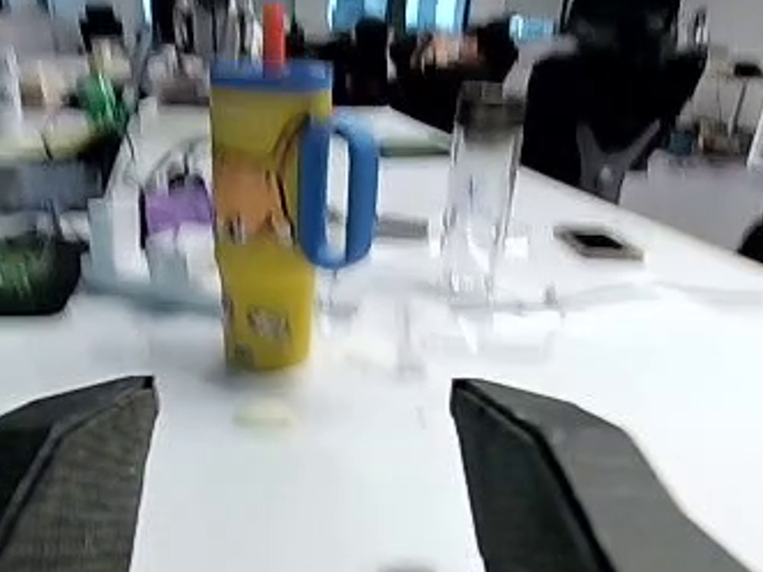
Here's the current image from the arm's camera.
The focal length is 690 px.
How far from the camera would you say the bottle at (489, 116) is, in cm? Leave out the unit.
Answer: 63.0
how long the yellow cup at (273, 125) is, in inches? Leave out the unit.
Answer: 8.2
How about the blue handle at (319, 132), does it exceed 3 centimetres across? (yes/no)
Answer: yes
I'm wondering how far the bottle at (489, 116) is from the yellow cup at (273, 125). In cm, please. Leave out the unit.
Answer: 27.6
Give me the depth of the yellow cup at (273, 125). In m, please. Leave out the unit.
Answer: 0.443
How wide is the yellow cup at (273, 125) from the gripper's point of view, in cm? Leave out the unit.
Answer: 11.2
